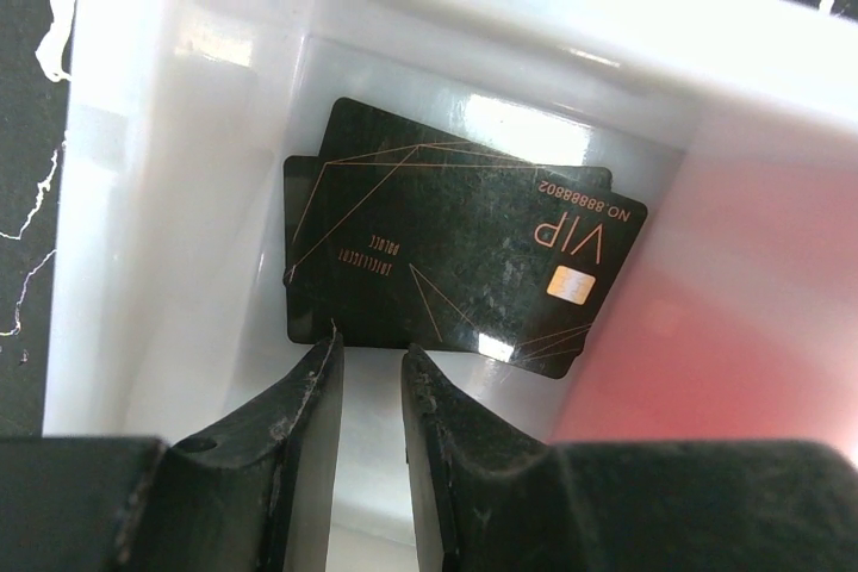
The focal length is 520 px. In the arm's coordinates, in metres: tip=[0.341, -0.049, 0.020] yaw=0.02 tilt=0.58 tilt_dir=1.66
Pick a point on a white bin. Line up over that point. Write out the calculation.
White bin: pixel (257, 62)
Where the gripper would land: (369, 349)
Offset right in the image ≈ -0.027 m
Offset up in the image ≈ 0.079 m
Image right, in the arm's axes = (cos(yaw), sin(yaw)) = (cos(0.02), sin(0.02)) = (1.000, 0.020)
Image up, in the arm's axes = (-sin(yaw), cos(yaw)) = (-0.020, 1.000)
Move = offset right × image right + offset up × image up = -0.027 × (1.000, 0.020) + 0.079 × (-0.020, 1.000) = (-0.029, 0.078) m
Goal = tip + move = (0.341, -0.049) + (-0.029, 0.078) = (0.312, 0.029) m
Distance to move = √((-0.029)² + 0.078²) = 0.083 m
Already lined up (within 0.02 m)? 0.083 ≥ 0.02, so no
